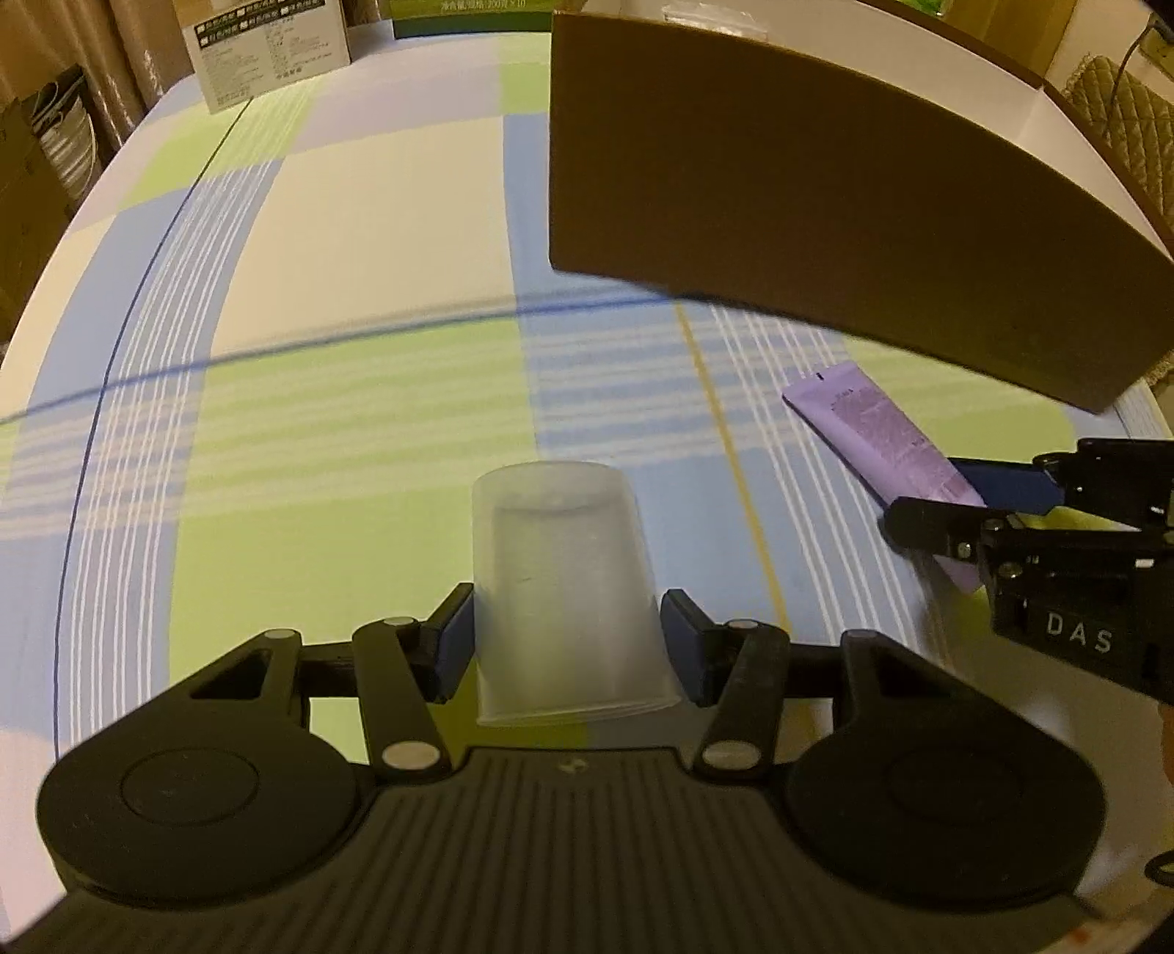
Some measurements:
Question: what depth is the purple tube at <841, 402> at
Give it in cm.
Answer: 19.5

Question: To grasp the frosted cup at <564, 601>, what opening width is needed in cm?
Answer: 4.8

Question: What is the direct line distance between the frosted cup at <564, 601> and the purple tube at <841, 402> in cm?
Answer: 13.5

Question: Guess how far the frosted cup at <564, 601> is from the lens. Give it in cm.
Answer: 13.7

